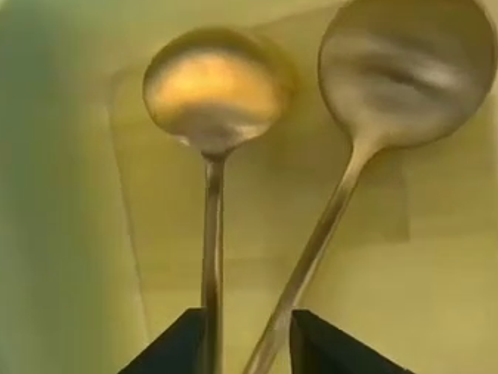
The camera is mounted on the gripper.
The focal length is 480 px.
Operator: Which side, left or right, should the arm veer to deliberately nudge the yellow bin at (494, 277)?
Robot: right
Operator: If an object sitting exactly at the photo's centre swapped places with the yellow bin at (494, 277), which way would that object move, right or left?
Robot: right
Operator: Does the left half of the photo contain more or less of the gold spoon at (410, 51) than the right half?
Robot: less
